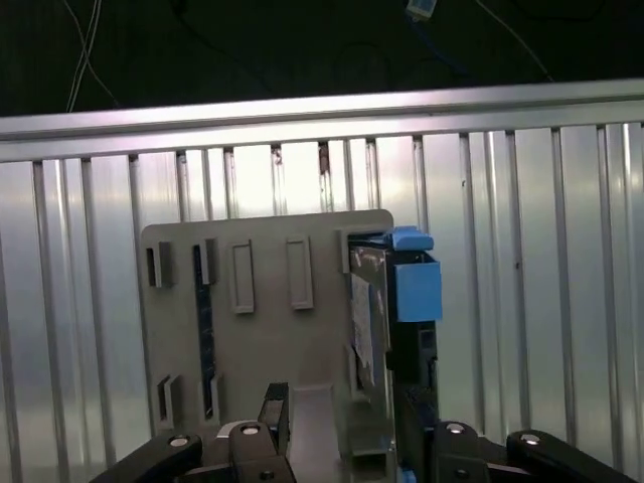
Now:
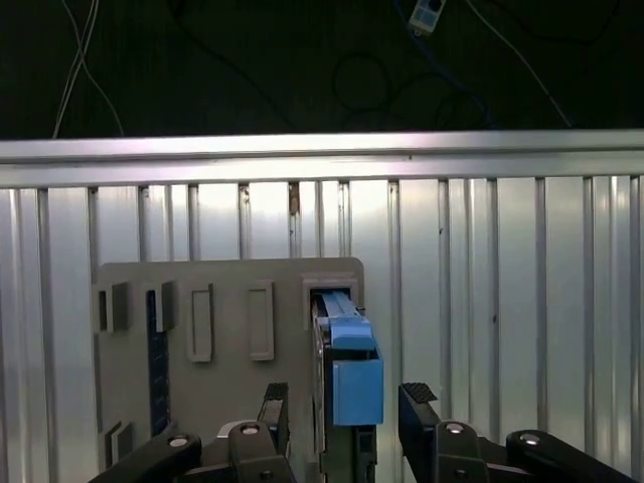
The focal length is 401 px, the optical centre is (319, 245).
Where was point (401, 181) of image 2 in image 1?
[425, 137]
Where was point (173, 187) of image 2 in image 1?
[209, 152]
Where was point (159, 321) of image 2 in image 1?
[205, 274]
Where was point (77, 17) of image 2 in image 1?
[80, 18]
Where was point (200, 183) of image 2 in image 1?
[235, 146]
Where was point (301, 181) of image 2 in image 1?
[330, 140]
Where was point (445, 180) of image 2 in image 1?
[465, 135]
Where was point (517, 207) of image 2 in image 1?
[535, 158]
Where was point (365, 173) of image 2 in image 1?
[391, 130]
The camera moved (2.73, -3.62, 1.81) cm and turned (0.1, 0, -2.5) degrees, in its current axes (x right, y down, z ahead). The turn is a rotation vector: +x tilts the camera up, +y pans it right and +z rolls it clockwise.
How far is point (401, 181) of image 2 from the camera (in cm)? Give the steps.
Same point in image 1: (425, 137)
Lens distortion: small
With the camera's turn undone = (425, 137) rotated by (-0.1, 0, 2.5) degrees = (430, 142)
Shift in y = 142 - 181 = -39 px
Pixels from centre = 142 - 245 = -103 px
Depth = (focal length · move down - pixels from centre · move ahead) / shift = (401 · (-3.62) - (-103) · 1.81) / (-39) = (-1451.62 - (-186.43)) / (-39) = -1265.19 / (-39) = 32.4 cm
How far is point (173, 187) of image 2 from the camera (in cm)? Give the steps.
Same point in image 1: (209, 152)
Lens distortion: small
With the camera's turn undone = (209, 152) rotated by (-0.1, 0, 2.5) degrees = (213, 148)
Shift in x = 213 - 173 = 40 px
Pixels from centre = 213 - 319 = -106 px
Depth = (focal length · move right - pixels from centre · move ahead) / shift = (401 · 2.73 - (-106) · 1.81) / 40 = (1094.73 - (-191.86)) / 40 = 1286.59 / 40 = 32.2 cm
